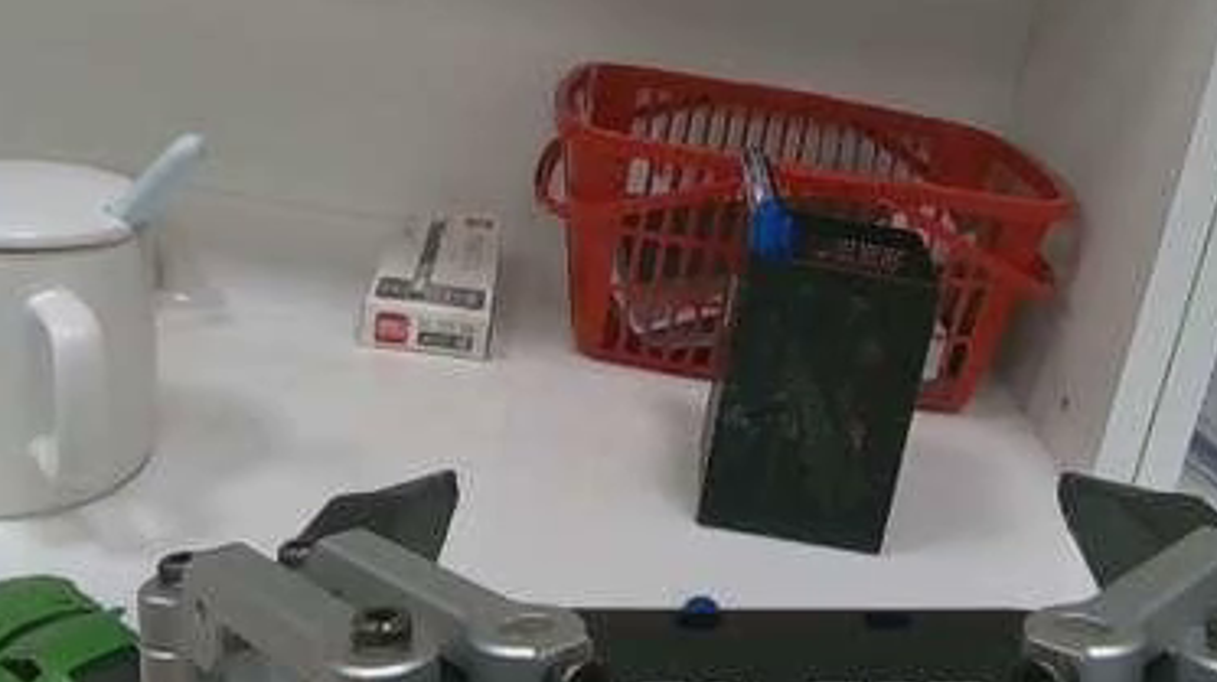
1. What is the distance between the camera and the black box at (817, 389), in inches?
17.7 in.
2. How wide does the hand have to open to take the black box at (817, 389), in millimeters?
68 mm.
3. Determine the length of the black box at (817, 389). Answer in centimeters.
12.4 cm.
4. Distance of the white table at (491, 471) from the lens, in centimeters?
47.7 cm.
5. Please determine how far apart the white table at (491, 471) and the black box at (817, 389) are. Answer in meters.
0.127 m.
